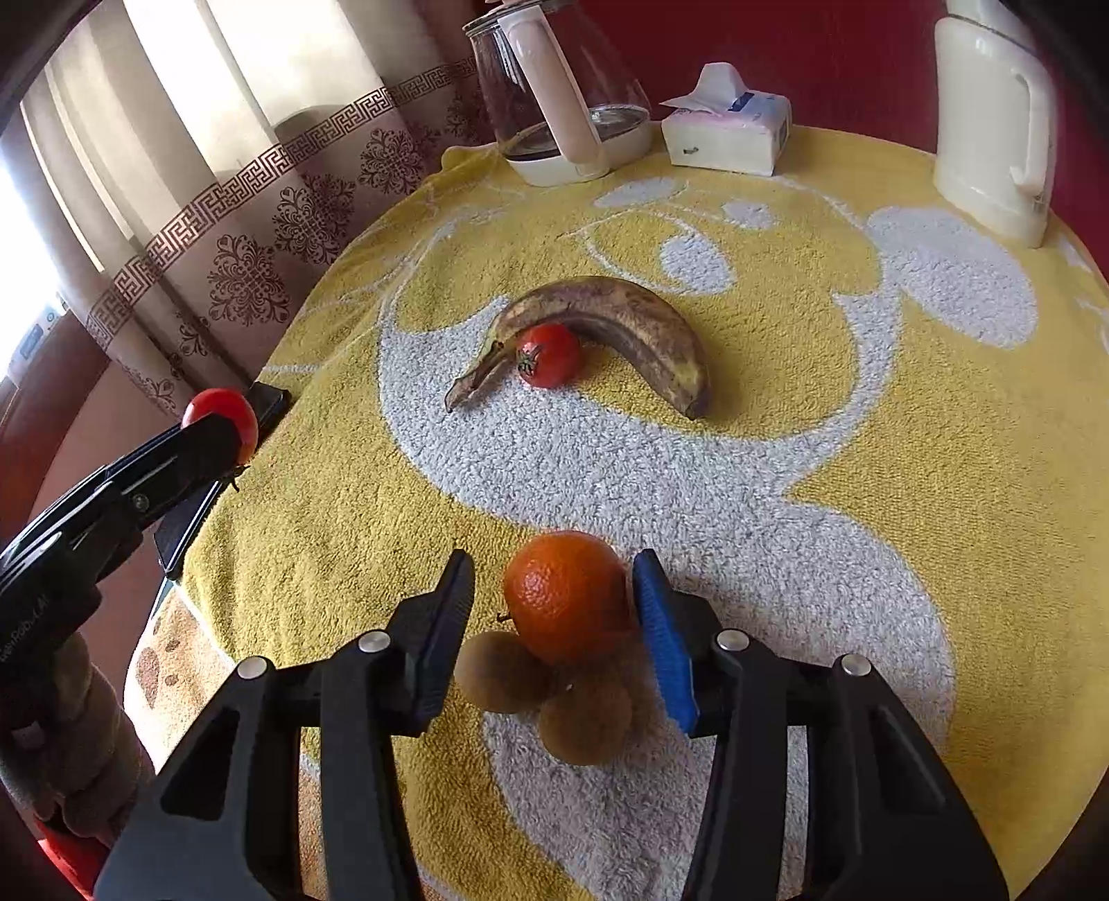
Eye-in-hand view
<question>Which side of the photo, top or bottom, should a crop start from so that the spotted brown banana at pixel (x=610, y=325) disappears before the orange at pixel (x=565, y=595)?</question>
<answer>Top.</answer>
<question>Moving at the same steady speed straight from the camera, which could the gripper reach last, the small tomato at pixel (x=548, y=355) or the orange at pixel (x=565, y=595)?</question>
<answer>The small tomato.</answer>
